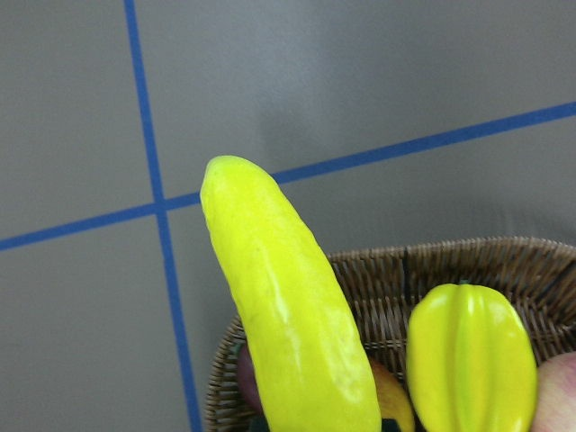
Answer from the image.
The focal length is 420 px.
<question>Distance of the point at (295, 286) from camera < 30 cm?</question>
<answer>Yes.</answer>
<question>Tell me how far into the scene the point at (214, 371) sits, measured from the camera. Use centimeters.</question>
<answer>29.7 cm.</answer>
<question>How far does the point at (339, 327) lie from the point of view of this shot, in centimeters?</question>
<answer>14.4 cm.</answer>
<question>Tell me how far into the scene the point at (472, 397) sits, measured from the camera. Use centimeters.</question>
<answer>23.1 cm.</answer>
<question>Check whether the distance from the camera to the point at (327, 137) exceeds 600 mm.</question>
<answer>No.</answer>
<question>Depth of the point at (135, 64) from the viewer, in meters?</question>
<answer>0.382 m.</answer>
